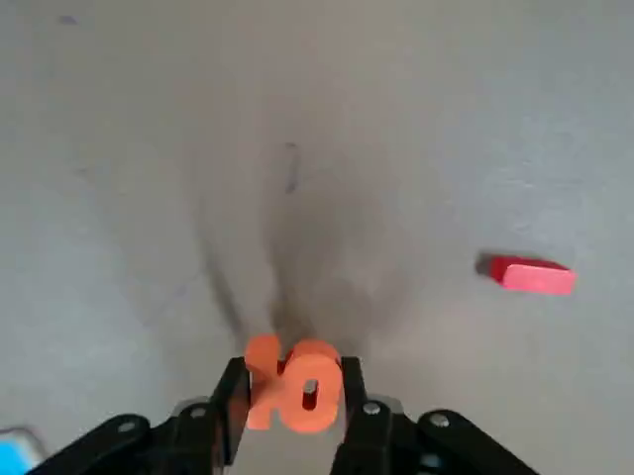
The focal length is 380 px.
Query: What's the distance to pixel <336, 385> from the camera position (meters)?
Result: 0.147 meters.
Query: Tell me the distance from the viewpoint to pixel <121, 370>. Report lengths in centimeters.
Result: 17.9 centimeters.
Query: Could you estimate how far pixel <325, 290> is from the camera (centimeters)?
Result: 17.4 centimeters.
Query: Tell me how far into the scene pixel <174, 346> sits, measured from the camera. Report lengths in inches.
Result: 7.0 inches.
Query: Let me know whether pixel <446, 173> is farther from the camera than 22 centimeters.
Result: No.
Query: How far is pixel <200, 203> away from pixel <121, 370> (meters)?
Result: 0.091 meters.
